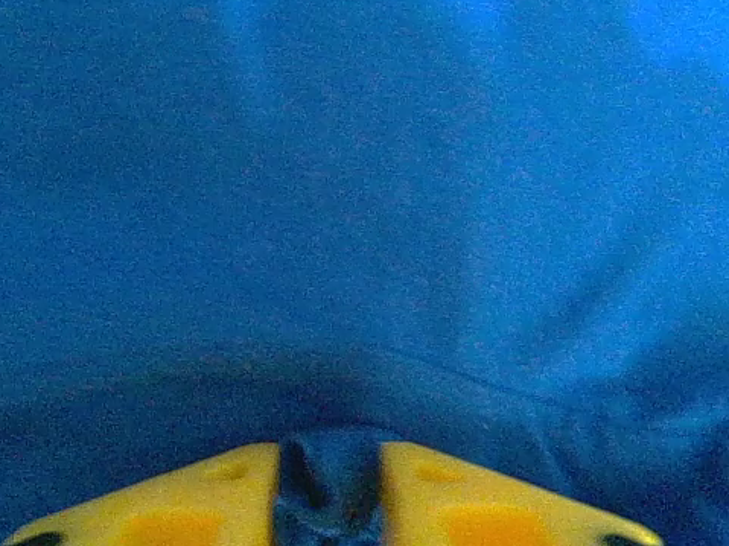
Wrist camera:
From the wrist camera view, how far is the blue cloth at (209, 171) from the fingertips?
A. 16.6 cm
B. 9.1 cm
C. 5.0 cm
C

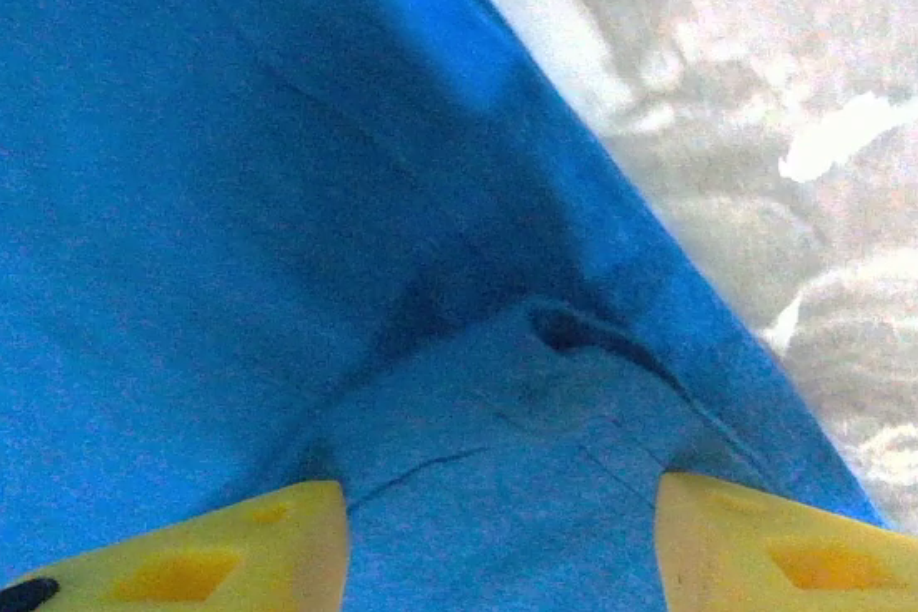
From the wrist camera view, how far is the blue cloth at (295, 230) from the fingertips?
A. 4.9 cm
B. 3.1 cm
A

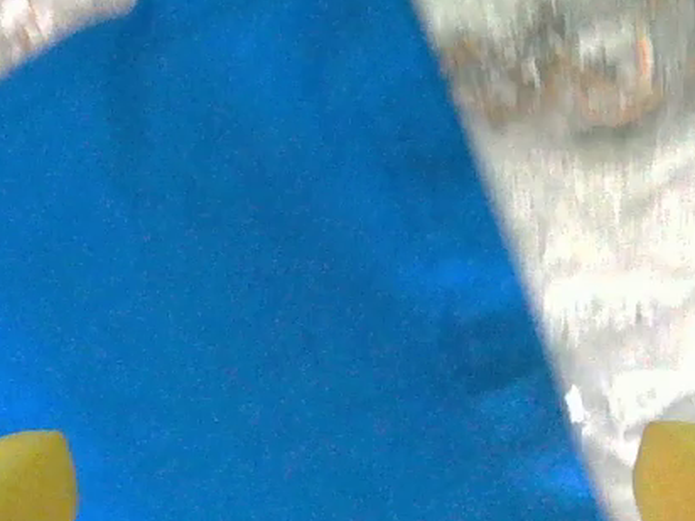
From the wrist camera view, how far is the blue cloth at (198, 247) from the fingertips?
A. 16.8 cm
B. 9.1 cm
B

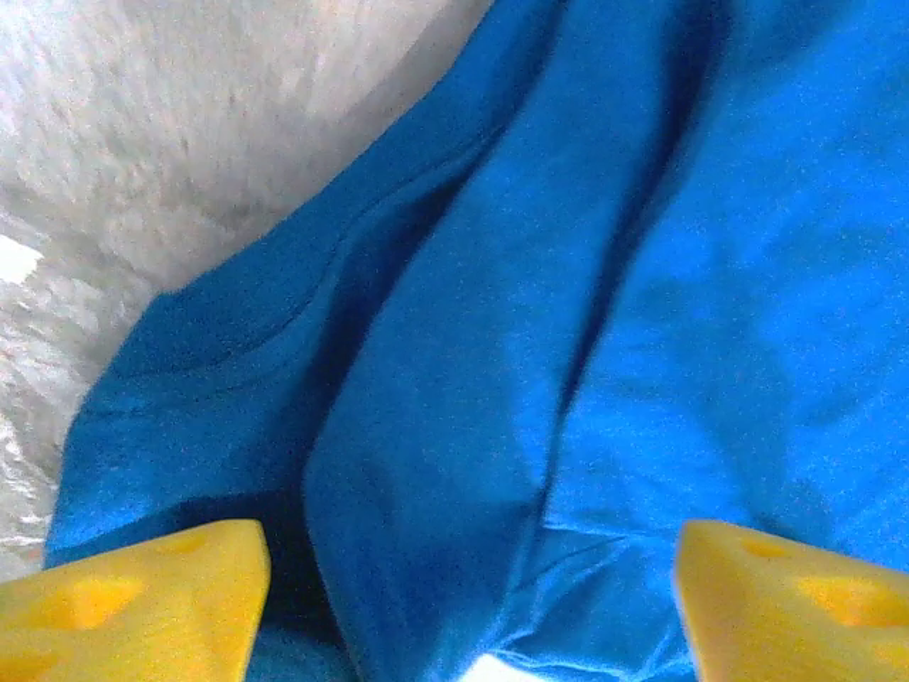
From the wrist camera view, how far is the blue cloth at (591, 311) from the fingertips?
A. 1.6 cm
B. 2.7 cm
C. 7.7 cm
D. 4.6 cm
C

